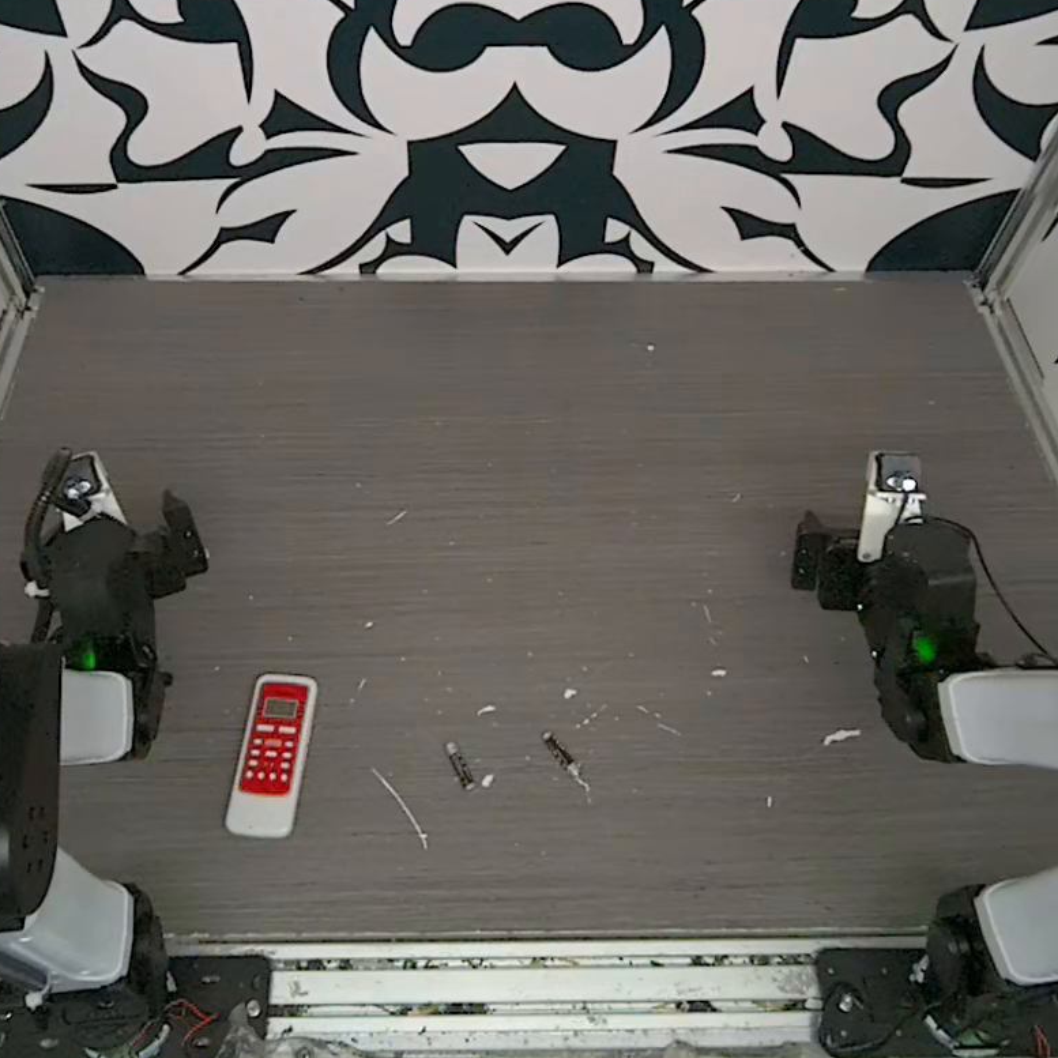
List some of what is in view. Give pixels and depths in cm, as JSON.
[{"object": "white red remote control", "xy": [274, 745], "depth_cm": 86.5}]
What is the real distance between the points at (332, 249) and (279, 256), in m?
0.064
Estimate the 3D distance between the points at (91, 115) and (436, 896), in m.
0.832
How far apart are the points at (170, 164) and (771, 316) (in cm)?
71.8
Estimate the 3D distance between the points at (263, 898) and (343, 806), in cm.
9.0
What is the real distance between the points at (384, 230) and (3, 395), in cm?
47.5
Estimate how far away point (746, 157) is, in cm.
115.9
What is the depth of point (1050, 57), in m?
1.059
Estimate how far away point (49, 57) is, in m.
1.042
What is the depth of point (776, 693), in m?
0.901
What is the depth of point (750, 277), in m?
1.273
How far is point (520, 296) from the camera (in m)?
1.240
